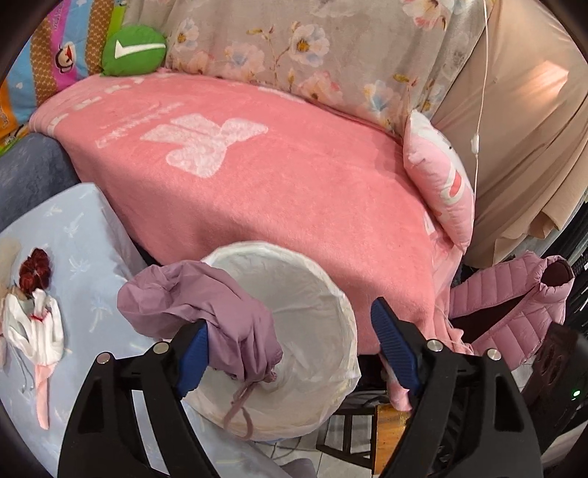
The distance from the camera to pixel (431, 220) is 601mm.
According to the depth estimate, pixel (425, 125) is 576mm from the camera.
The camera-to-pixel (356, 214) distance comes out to 404mm.
